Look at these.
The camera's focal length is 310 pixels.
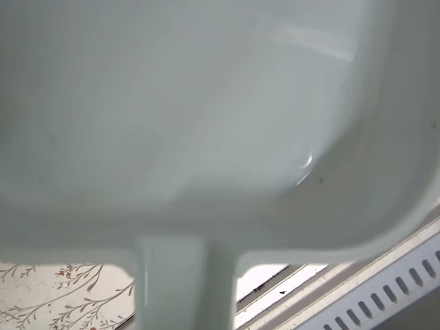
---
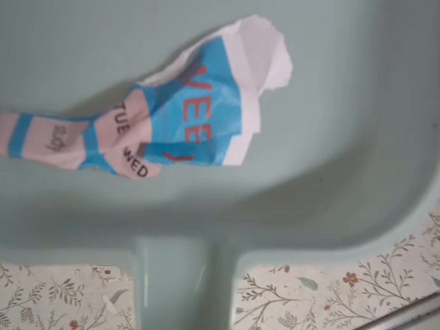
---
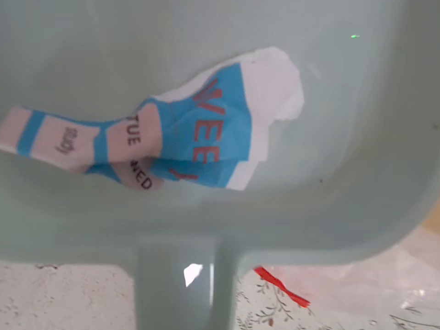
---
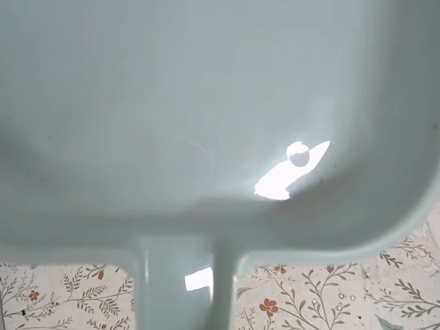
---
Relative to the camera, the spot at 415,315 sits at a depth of 35.0 centimetres.
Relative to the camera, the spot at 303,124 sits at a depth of 8.0 centimetres.
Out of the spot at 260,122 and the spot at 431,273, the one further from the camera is the spot at 431,273.
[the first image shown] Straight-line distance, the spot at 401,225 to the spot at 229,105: 4.6 centimetres.
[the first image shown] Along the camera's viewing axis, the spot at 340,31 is 8.7 centimetres out.
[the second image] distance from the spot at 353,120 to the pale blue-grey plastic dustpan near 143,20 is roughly 6.4 centimetres
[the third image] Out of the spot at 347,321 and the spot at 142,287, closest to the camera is the spot at 142,287.
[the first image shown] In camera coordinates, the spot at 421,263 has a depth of 26.1 centimetres.
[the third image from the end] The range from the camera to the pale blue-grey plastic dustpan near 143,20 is 8.8 centimetres.
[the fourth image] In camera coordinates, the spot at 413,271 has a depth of 36.2 centimetres.
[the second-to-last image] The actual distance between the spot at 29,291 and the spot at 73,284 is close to 6.8 centimetres.
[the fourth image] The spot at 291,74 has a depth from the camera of 7.9 centimetres.
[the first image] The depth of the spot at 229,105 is 8.4 centimetres.
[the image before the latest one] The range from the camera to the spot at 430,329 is 32.9 centimetres.
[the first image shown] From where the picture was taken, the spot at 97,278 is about 23.8 centimetres away.
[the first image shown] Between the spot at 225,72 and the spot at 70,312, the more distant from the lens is the spot at 70,312.
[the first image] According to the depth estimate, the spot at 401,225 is 7.0 centimetres from the camera.
